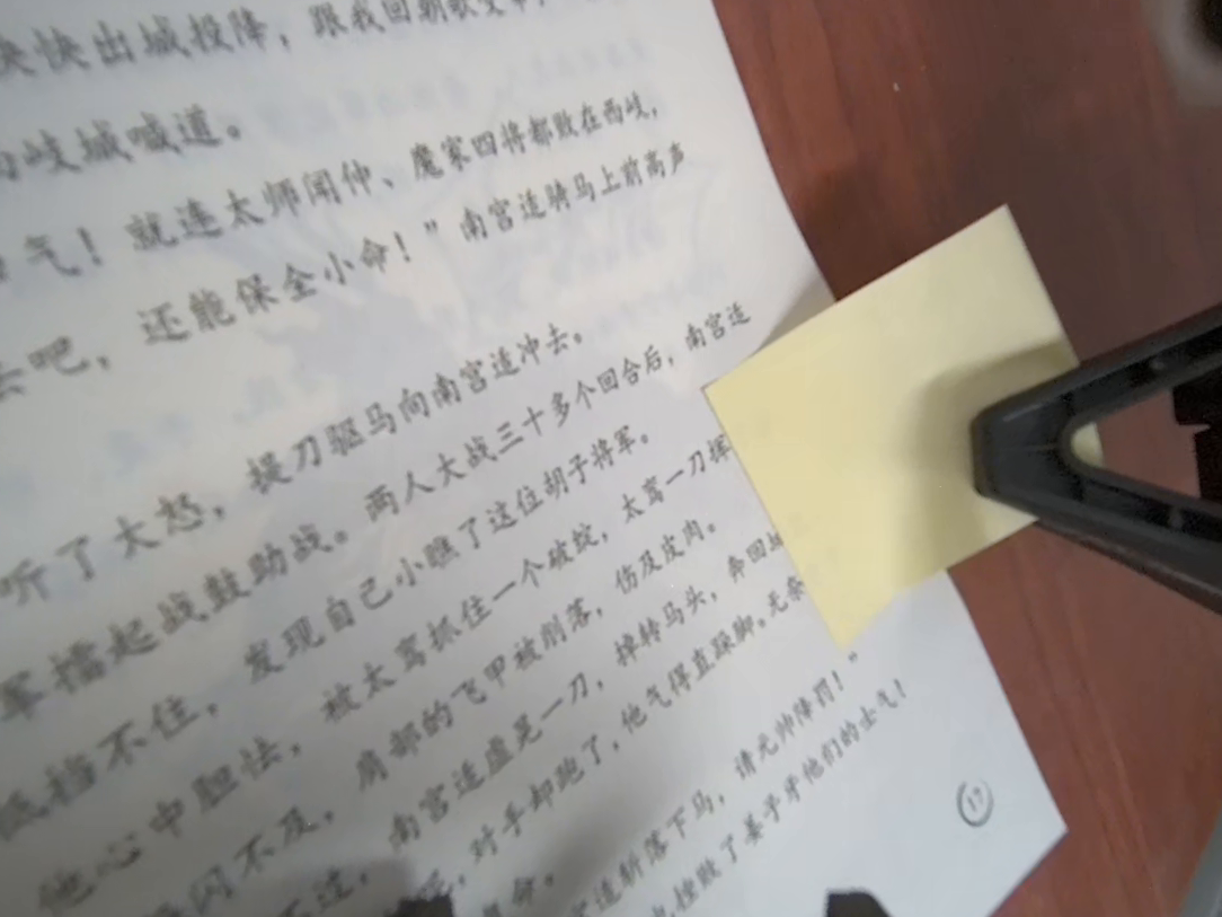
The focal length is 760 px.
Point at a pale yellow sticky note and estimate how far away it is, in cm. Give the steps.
Position in the image: (891, 415)
Endpoints: (847, 297), (990, 546)
Apparent size = √((990 - 847)² + (546 - 297)²) = 287 px
Physical size ≈ 5.8 cm
Depth = focal length × physical size / apparent size = 760 × 5.8 / 287 = 15.4 cm
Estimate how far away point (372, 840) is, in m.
0.095
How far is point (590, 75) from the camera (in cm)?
12.1
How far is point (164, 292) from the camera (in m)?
0.085
